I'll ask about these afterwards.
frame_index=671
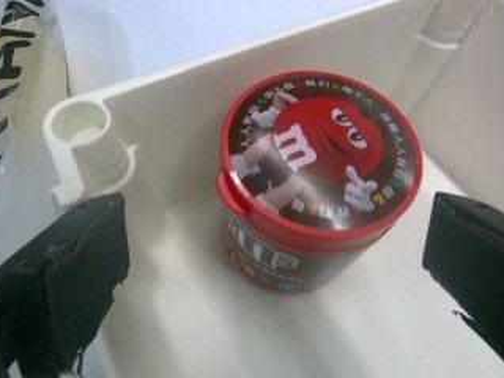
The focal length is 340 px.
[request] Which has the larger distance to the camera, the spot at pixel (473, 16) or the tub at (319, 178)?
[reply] spot at pixel (473, 16)
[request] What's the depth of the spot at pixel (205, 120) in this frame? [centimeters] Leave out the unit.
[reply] 13.5
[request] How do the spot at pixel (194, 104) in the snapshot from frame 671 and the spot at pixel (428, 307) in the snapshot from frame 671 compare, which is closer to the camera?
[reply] spot at pixel (194, 104) in the snapshot from frame 671
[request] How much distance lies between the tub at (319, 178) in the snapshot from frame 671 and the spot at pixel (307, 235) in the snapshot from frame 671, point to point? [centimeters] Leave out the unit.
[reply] 1.7
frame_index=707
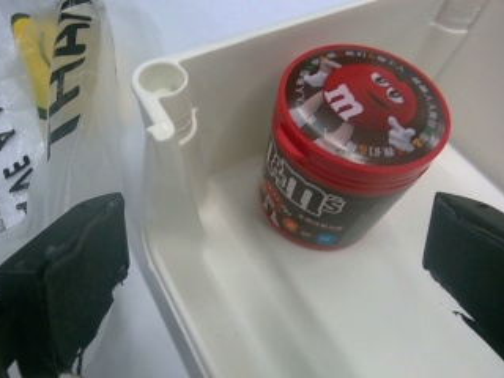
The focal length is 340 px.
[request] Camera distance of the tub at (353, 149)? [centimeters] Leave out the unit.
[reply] 11.5
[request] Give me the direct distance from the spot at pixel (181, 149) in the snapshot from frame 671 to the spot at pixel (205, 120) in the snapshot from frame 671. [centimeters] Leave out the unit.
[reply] 1.6
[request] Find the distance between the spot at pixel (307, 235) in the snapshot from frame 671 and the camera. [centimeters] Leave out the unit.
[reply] 9.6
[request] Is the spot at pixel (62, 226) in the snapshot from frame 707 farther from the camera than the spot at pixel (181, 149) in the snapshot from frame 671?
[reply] no
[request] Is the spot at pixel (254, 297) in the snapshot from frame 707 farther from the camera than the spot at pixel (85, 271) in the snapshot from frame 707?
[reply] yes
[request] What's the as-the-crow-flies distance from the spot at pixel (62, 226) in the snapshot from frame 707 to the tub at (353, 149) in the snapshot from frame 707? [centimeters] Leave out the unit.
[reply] 8.9
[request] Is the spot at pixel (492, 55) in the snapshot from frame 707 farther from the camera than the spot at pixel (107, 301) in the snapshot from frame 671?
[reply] yes
